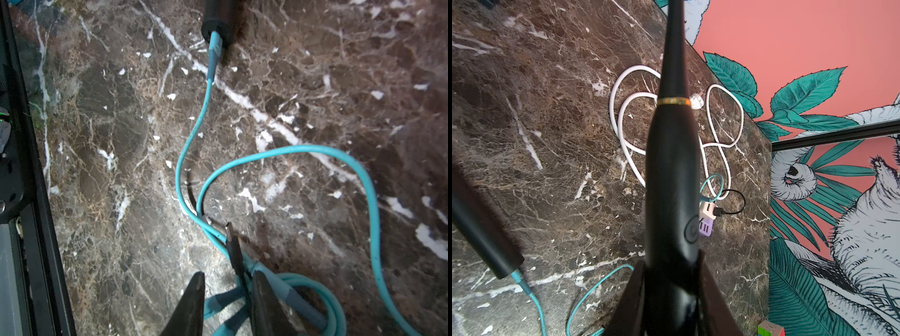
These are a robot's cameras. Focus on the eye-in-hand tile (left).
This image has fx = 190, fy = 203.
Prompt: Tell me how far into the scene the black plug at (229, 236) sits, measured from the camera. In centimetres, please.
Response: Approx. 11.1 centimetres.

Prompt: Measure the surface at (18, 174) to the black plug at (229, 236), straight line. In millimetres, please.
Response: Approx. 239 millimetres.

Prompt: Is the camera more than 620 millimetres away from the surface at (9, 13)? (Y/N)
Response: N.

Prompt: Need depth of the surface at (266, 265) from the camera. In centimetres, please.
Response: Approx. 11.4 centimetres.

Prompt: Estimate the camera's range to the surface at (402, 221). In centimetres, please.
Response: Approx. 9.6 centimetres.

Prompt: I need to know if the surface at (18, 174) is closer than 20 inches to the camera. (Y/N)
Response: Y.

